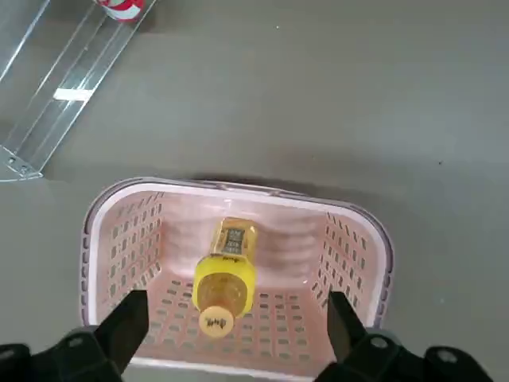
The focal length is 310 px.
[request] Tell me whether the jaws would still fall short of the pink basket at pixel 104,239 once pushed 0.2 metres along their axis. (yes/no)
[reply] No.
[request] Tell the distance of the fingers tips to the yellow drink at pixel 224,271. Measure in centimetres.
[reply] 13.8
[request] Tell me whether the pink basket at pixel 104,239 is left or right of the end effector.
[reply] left
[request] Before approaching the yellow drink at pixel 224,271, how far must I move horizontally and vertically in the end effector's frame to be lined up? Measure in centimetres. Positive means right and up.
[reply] [-2.3, -3.8]
